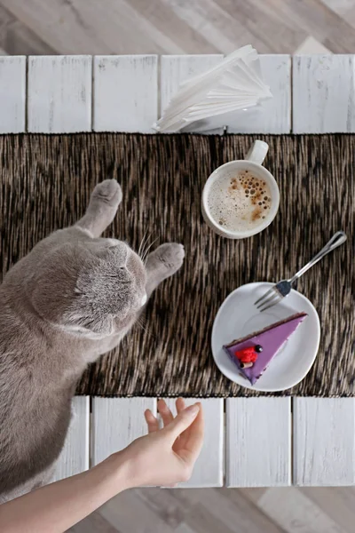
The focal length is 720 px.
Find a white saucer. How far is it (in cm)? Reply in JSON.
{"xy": [255, 321], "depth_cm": 102.3}
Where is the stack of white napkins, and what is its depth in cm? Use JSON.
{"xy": [216, 92], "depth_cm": 94.7}
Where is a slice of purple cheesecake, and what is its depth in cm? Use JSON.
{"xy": [261, 346], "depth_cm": 98.7}
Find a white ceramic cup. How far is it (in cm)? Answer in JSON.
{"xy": [256, 171], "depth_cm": 97.5}
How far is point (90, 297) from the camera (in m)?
0.851
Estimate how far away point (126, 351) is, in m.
1.041
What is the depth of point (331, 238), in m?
1.045
